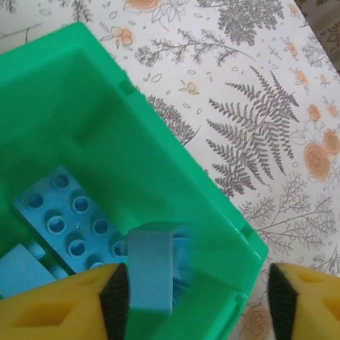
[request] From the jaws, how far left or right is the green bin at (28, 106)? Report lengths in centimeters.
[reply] 7.8 left
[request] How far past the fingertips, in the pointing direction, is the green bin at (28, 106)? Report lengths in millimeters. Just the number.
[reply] 72
